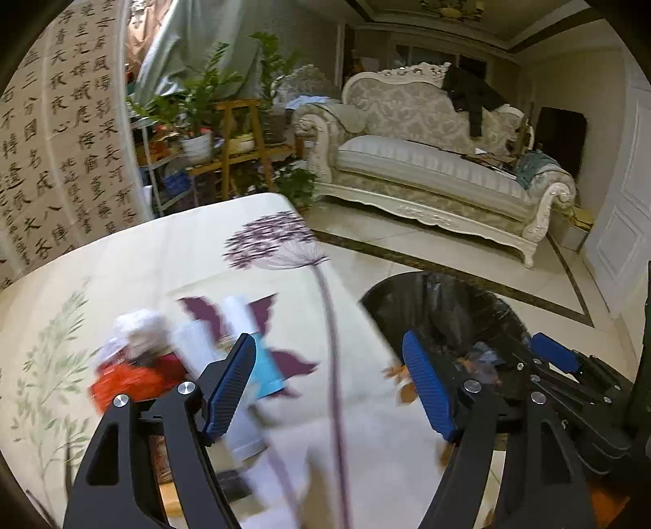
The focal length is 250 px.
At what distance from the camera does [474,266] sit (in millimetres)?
1280

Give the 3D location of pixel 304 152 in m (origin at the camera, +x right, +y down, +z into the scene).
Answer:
(-0.263, -1.305, 2.473)

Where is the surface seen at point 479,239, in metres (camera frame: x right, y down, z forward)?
(1.037, -0.231, 1.486)

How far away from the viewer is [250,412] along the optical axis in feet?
0.470

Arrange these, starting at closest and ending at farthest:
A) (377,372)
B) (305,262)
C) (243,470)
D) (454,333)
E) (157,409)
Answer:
(157,409) → (243,470) → (377,372) → (305,262) → (454,333)

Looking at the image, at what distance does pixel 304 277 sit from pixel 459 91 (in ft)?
6.658

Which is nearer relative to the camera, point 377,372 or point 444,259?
point 377,372

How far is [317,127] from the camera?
1.341 metres

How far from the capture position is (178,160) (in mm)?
1103

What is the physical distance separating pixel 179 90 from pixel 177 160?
410 mm

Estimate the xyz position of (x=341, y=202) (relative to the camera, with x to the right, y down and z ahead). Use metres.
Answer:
(0.094, -0.505, 1.730)

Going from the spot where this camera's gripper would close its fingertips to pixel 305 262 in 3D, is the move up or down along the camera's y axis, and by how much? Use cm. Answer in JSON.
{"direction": "up", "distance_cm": 4.6}

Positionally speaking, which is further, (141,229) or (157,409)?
(141,229)

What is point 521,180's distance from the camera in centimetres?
115.6

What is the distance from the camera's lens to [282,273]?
0.248 meters

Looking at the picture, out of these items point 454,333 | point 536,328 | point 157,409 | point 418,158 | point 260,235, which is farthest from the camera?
point 418,158

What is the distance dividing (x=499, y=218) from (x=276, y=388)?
157.6 centimetres

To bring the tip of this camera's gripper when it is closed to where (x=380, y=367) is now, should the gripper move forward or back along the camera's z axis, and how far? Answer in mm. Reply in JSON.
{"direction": "forward", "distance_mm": 43}

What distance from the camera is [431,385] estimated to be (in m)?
0.080

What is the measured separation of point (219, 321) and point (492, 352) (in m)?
0.386

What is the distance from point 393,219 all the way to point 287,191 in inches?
28.03

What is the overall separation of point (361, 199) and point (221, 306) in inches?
57.00

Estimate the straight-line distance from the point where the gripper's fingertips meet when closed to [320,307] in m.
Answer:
0.086

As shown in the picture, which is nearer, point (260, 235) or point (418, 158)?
point (260, 235)

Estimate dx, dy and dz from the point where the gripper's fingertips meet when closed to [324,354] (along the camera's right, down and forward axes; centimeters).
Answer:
(-0.3, 2.6, 5.0)

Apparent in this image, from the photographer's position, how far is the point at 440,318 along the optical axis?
361 millimetres

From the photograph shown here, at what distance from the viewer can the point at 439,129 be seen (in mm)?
1546
